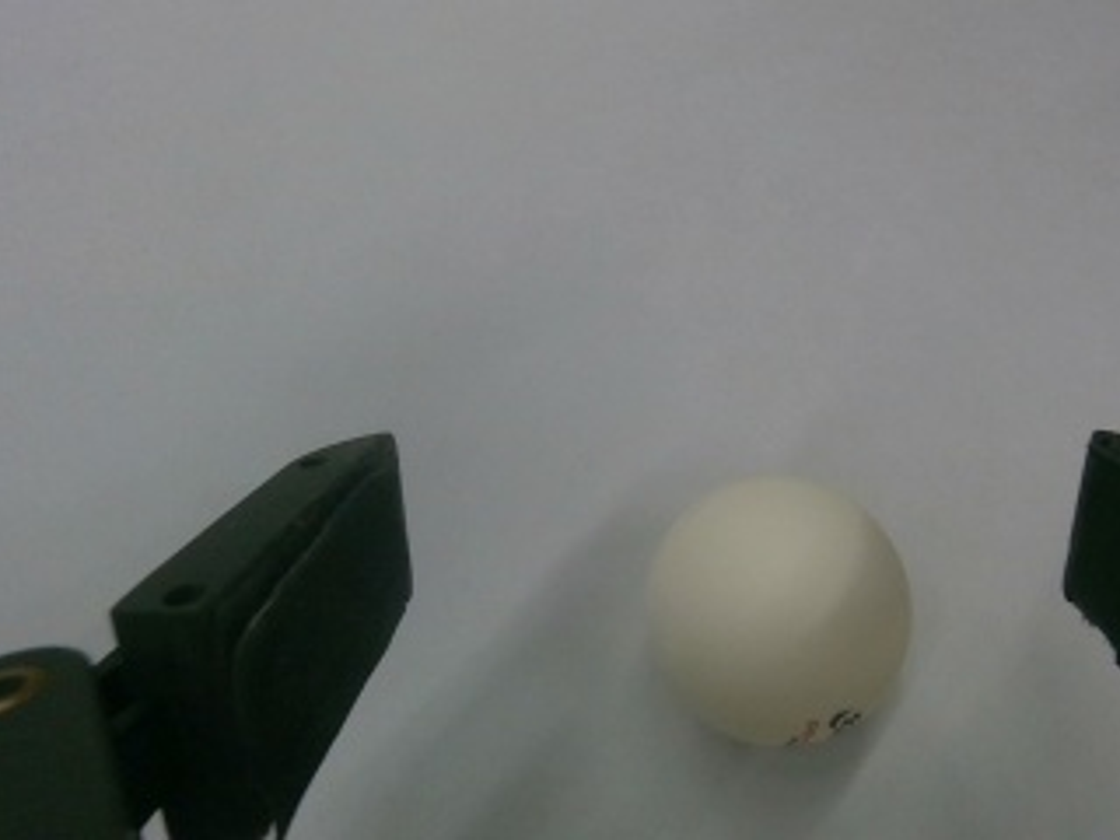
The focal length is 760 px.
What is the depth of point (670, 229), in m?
0.200
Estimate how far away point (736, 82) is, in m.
0.241
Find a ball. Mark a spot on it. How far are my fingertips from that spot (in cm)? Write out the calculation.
Where the fingertips would meet: at (723, 470), depth ≈ 11.4 cm
Ball: at (782, 614), depth ≈ 10.4 cm
Forward = object depth − fingertip depth = 10.4 − 11.4 = -1.0 cm
Right of the fingertips ≈ 0.7 cm
Down from the fingertips ≈ 1.9 cm
Distance = √(forward² + right² + down²) = √((-1.0)² + 0.7² + 1.9²) = 2.3 cm
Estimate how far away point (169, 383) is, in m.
0.160
